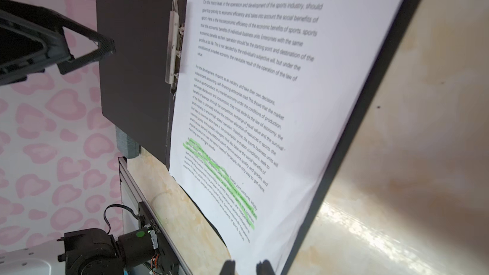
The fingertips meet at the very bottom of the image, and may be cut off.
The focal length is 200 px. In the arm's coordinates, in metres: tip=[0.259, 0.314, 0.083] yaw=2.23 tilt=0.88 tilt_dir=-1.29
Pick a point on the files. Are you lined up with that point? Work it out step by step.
Files: pixel (255, 103)
Where the gripper would land if it went straight down: (317, 221)
Error right in the image ~ -0.059 m
Error up in the image ~ 0.079 m
Image right, in the arm's axes = (cos(yaw), sin(yaw)) = (cos(2.23), sin(2.23)) = (-0.612, 0.790)
Image up, in the arm's axes = (-sin(yaw), cos(yaw)) = (-0.790, -0.612)
Move = error right * image right + error up * image up = -0.059 * (-0.612, 0.790) + 0.079 * (-0.790, -0.612) = (-0.026, -0.095) m
New position = tip + move = (0.259, 0.314) + (-0.026, -0.095) = (0.233, 0.219) m
Length of the move = sqrt((-0.026)**2 + (-0.095)**2) = 0.098 m
Lined up (within 0.02 m)? 0.098 >= 0.02, so no
